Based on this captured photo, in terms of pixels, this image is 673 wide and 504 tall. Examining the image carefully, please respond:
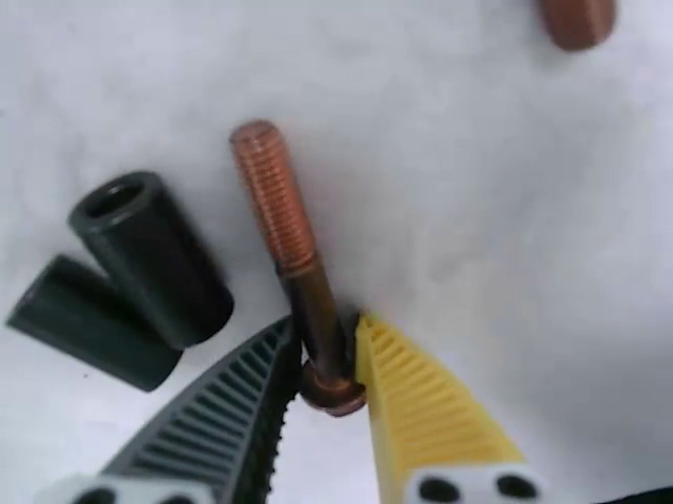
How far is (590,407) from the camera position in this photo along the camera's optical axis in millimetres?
144

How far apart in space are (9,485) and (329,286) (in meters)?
0.163

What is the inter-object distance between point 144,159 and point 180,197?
0.011 metres

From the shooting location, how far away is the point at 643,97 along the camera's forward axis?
86 millimetres

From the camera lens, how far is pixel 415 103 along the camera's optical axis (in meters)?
0.087

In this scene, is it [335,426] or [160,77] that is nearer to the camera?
[160,77]

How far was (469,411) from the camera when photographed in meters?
0.094

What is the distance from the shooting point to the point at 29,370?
13.6cm

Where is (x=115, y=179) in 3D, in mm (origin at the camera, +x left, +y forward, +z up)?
(45, 97, 15)

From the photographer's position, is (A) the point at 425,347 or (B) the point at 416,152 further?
(A) the point at 425,347

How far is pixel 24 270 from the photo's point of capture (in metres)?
0.112

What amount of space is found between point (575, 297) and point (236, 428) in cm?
8.5

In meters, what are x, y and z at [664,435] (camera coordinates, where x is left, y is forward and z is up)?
(-0.105, 0.153, -0.058)

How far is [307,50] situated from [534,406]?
0.399 ft

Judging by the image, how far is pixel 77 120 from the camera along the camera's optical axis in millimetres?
89

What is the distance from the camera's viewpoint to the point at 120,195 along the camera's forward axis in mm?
98

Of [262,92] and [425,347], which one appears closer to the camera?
[262,92]

